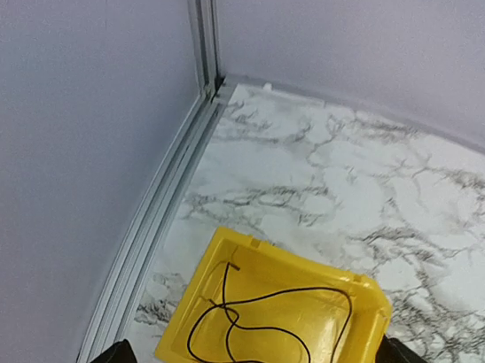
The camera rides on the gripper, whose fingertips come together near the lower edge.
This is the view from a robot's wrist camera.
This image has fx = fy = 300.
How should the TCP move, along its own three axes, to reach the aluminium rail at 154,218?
Left 125 mm; down 78 mm; forward 260 mm.
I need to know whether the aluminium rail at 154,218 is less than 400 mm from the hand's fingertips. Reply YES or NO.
YES.
